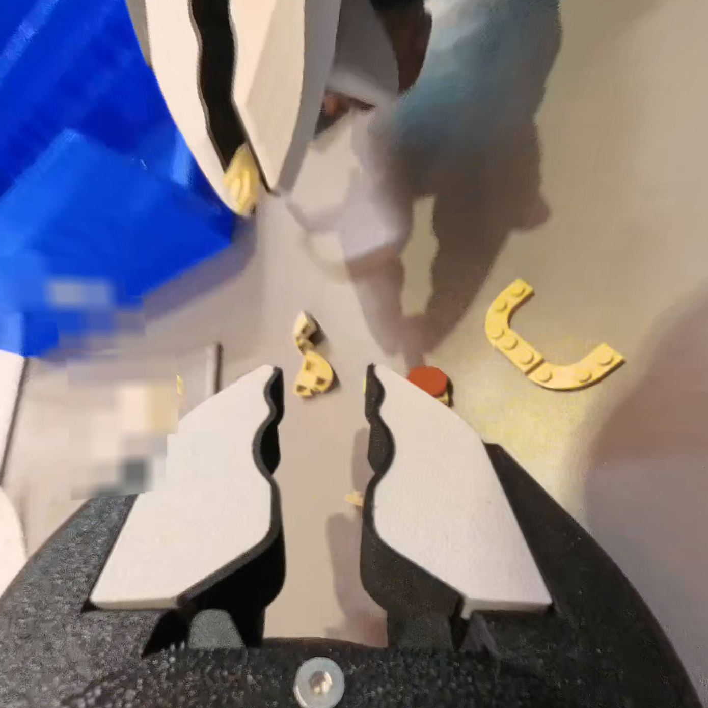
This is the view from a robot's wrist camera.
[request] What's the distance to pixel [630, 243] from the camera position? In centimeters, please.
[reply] 15.6 centimeters
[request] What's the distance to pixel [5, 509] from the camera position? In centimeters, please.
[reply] 28.6 centimeters
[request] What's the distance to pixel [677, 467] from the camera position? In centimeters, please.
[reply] 12.3 centimeters
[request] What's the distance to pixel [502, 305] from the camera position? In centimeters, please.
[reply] 16.4 centimeters
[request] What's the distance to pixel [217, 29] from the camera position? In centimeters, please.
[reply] 12.9 centimeters
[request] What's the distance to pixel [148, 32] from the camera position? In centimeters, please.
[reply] 13.7 centimeters
